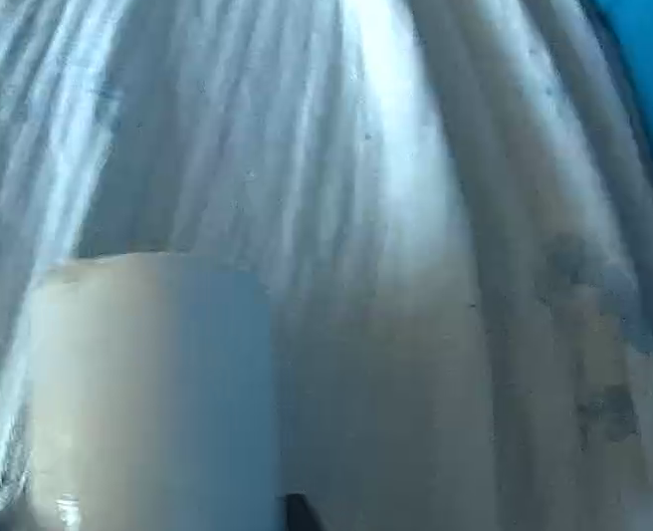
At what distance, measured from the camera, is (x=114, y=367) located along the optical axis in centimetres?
8.9

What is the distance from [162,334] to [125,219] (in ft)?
0.174

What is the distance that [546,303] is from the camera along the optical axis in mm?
155

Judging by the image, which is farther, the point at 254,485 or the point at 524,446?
the point at 524,446

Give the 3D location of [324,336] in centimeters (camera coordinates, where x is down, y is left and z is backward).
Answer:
(1.5, 0.0, -13.6)

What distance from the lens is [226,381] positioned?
0.314 ft

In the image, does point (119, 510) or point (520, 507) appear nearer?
point (119, 510)

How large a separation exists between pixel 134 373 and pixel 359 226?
7.6 centimetres

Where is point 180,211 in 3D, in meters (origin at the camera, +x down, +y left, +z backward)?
(-0.013, 0.034, -0.140)

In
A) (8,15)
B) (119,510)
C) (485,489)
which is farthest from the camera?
(8,15)

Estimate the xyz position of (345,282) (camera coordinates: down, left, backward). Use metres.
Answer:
(0.004, -0.005, -0.143)

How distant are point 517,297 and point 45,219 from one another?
4.62 inches

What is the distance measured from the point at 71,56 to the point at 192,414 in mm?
112

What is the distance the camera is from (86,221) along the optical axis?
0.438ft

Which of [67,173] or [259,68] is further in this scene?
[259,68]

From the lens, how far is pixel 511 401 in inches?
5.57

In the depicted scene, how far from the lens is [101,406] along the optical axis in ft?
0.286

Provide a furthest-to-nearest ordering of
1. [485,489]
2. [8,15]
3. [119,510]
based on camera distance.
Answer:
1. [8,15]
2. [485,489]
3. [119,510]

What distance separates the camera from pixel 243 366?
0.325 ft

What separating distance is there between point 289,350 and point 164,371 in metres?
0.046

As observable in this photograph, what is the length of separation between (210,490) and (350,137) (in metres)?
0.102

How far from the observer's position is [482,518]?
5.08 inches

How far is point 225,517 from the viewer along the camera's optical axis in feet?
0.289
